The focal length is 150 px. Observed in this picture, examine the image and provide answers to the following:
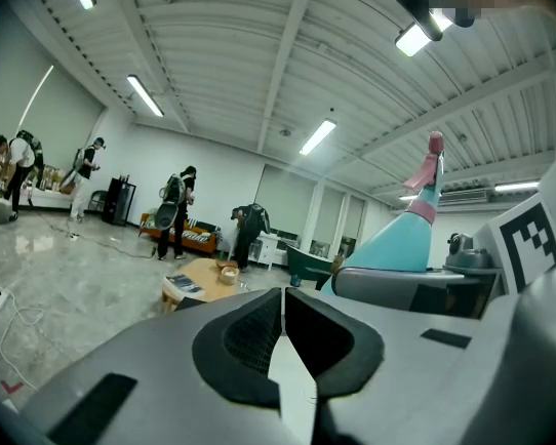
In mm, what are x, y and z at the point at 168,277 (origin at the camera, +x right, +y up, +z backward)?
(-765, -393, -940)

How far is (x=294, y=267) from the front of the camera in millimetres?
3400

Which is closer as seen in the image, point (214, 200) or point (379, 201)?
point (214, 200)

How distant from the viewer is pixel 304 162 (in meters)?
3.851

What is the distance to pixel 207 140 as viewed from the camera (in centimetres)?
351.2

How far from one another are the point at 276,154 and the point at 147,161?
131.89 inches

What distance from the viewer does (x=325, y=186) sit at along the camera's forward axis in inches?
169.66

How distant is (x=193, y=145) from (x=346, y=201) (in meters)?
4.545

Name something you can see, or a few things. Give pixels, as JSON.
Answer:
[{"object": "spray bottle", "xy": [399, 238]}]

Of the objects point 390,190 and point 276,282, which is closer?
point 276,282

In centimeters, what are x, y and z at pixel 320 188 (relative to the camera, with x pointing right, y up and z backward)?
(120.8, 97.3, -423.1)

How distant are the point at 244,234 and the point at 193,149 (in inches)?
107.45

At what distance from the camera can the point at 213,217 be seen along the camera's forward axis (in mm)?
3615

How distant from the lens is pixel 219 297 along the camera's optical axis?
3.267 feet

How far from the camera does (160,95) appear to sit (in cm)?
195.6

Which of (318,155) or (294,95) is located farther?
(318,155)

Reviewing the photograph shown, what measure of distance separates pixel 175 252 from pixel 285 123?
3074 mm

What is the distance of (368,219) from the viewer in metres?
4.462
